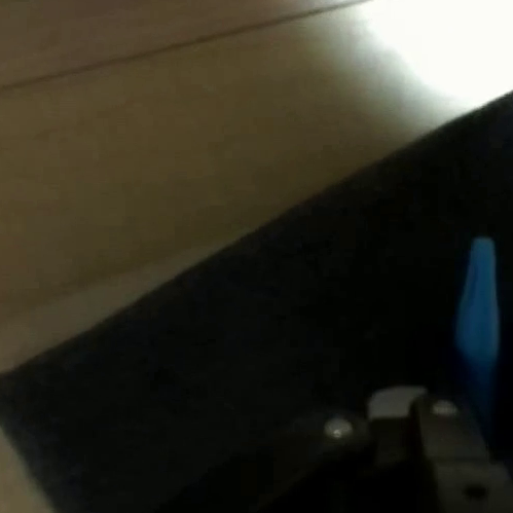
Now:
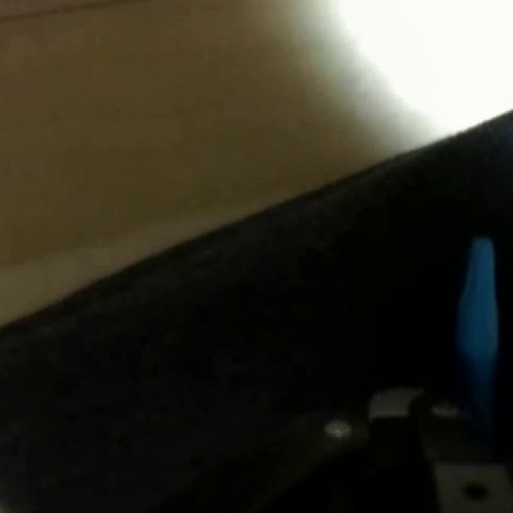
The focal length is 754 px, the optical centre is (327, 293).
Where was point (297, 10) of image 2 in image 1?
[316, 45]
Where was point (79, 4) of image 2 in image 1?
[122, 56]
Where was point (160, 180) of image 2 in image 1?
[204, 206]
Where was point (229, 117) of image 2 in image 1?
[261, 146]
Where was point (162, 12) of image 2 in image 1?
[196, 57]
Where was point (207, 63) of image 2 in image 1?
[238, 99]
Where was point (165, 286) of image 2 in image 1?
[215, 302]
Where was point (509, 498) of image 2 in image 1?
on the gripper
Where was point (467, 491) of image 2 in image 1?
on the gripper
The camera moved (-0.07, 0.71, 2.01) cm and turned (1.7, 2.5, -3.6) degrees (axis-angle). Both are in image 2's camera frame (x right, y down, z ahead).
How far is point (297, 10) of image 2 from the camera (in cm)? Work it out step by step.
Same point in image 1: (316, 45)
Lens distortion: small
Corrected for the turn = (316, 45) rotated by (-1.7, -2.5, 3.6) degrees = (298, 68)
Parallax in y = 68 - 10 = 58 px
Pixels from centre = 68 - 293 = -225 px
Depth = (focal length * move down - pixels from centre * move ahead) / parallax = (754 * 0.71 - (-225) * 2.01) / 58 = (535.34 - (-452.25)) / 58 = 987.59 / 58 = 17.0 cm
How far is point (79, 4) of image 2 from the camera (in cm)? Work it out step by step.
Same point in image 1: (122, 56)
Lens distortion: small
Corrected for the turn = (122, 56) rotated by (-1.7, -2.5, 3.6) degrees = (103, 64)
Parallax in y = 64 - 4 = 60 px
Pixels from centre = 64 - 293 = -229 px
Depth = (focal length * move down - pixels from centre * move ahead) / parallax = (754 * 0.71 - (-229) * 2.01) / 60 = (535.34 - (-460.29)) / 60 = 995.63 / 60 = 16.6 cm
